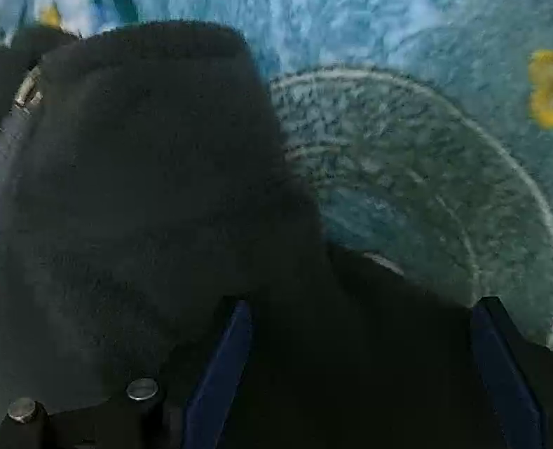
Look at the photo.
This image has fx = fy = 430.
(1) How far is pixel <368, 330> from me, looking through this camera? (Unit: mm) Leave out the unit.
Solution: 125
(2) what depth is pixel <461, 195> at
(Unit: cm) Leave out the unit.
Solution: 11.8
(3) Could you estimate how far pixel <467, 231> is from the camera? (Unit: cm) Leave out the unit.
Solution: 11.9
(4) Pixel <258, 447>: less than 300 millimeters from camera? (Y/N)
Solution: Y.
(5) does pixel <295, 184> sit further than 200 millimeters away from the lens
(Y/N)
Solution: N.
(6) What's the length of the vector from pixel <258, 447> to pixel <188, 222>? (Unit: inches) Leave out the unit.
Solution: 2.7
